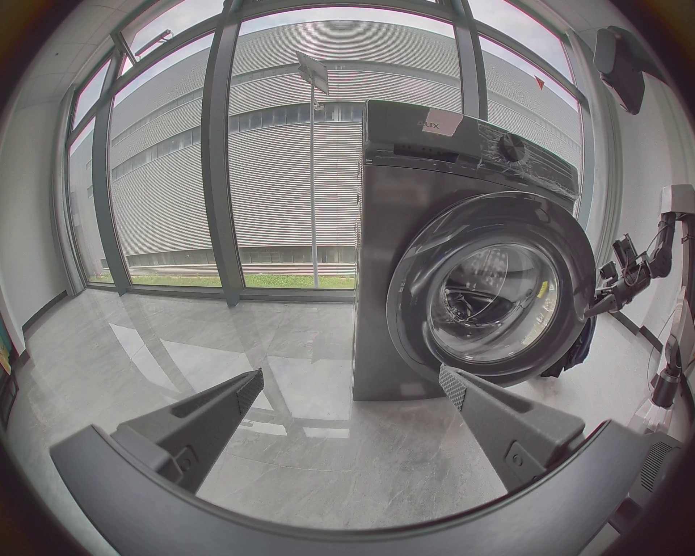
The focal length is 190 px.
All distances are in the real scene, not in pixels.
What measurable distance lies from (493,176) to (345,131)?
87.9cm

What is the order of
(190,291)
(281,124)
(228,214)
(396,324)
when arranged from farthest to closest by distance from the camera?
(190,291) → (228,214) → (281,124) → (396,324)

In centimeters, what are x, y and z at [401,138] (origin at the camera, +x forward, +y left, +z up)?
(26.4, -9.1, 23.2)

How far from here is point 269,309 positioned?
44.80 inches

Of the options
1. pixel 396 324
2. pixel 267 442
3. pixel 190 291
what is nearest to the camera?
pixel 396 324

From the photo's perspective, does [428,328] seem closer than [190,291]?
Yes

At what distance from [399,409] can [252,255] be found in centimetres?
119.0

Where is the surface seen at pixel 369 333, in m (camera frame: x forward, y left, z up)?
(0.451, -0.054, -0.139)

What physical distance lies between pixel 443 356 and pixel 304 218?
0.99 m

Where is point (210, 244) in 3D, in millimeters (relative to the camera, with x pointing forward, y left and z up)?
(1102, 930, 221)

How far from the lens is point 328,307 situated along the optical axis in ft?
3.86

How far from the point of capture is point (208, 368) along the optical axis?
680mm

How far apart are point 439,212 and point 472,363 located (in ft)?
1.39

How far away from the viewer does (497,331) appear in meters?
0.43

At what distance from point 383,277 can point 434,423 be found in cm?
56.5

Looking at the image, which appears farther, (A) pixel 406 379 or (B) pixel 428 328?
(A) pixel 406 379

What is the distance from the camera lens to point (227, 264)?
1.05m

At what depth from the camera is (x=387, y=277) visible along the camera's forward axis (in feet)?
1.27

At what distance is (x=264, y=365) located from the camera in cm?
74.0

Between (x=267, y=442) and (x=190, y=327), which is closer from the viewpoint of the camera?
(x=267, y=442)

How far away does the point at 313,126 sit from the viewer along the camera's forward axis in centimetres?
84.5

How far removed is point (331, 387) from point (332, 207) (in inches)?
36.05

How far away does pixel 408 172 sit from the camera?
296mm
